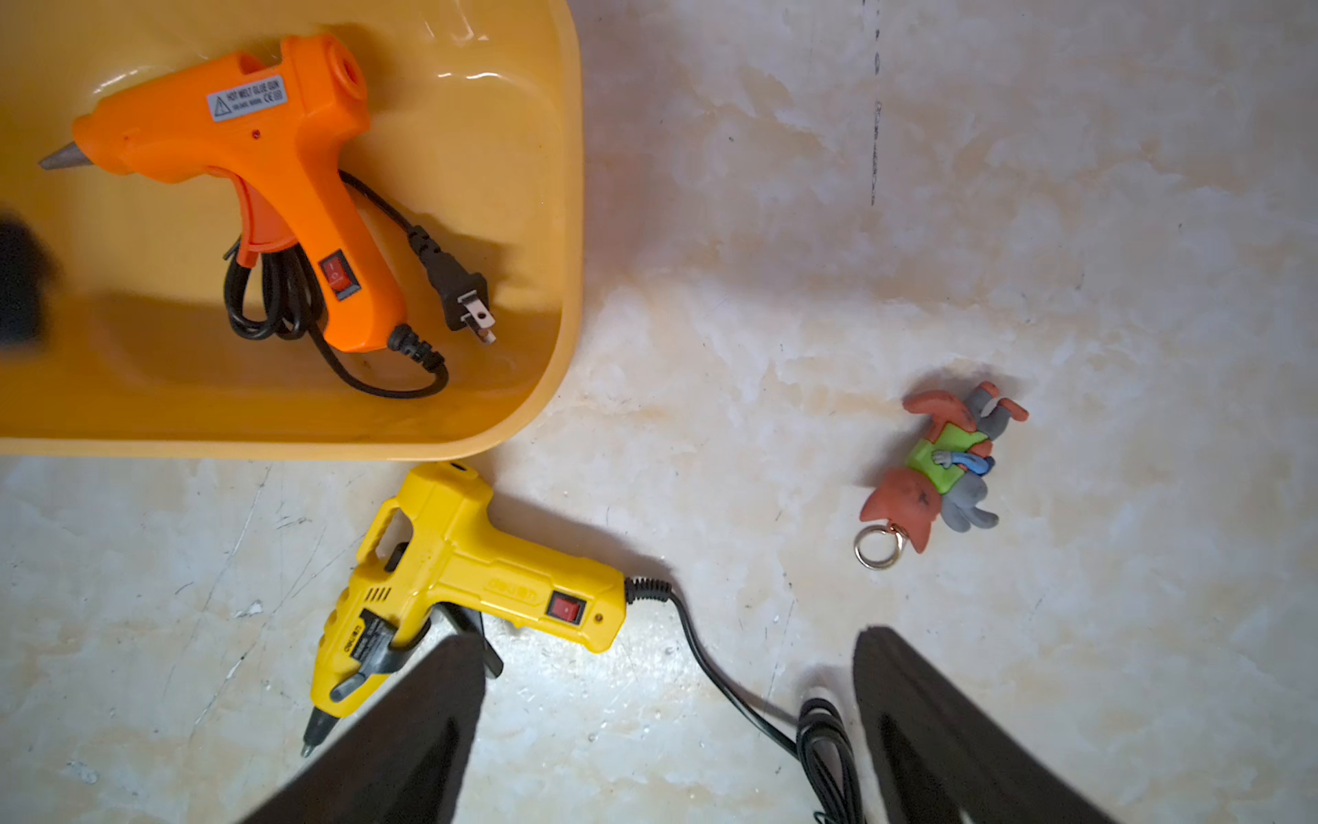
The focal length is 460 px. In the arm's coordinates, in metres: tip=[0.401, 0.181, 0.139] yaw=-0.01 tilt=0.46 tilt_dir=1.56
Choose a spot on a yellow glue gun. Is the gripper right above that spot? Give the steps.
Yellow glue gun: at (457, 570)
Going straight down, the gripper lands at: (663, 516)
Error right in the picture ≈ -0.090 m
Error up in the picture ≈ -0.017 m
Picture right, in the arm's axes = (cos(yaw), sin(yaw)) = (cos(-0.01), sin(-0.01)) = (1.000, -0.010)
Picture up, in the arm's axes = (-sin(yaw), cos(yaw)) = (0.010, 1.000)
Move = error right * picture right + error up * picture up = -0.090 * (1.000, -0.010) + (-0.017) * (0.010, 1.000) = (-0.090, -0.016) m
Target = tip + move = (0.401, 0.181) + (-0.090, -0.016) = (0.311, 0.165) m
Length of the move = sqrt((-0.090)^2 + (-0.016)^2) = 0.091 m
Lined up (within 0.02 m)? 0.091 >= 0.02, so no
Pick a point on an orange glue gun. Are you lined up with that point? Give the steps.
Orange glue gun: at (272, 163)
Going straight down, the gripper lands at: (663, 516)
Error right in the picture ≈ -0.146 m
Error up in the picture ≈ 0.134 m
Picture right, in the arm's axes = (cos(yaw), sin(yaw)) = (cos(-0.01), sin(-0.01)) = (1.000, -0.010)
Picture up, in the arm's axes = (-sin(yaw), cos(yaw)) = (0.010, 1.000)
Move = error right * picture right + error up * picture up = -0.146 * (1.000, -0.010) + 0.134 * (0.010, 1.000) = (-0.145, 0.135) m
Target = tip + move = (0.401, 0.181) + (-0.145, 0.135) = (0.256, 0.316) m
Length of the move = sqrt((-0.145)^2 + 0.135^2) = 0.198 m
Lined up (within 0.02 m)? 0.198 >= 0.02, so no
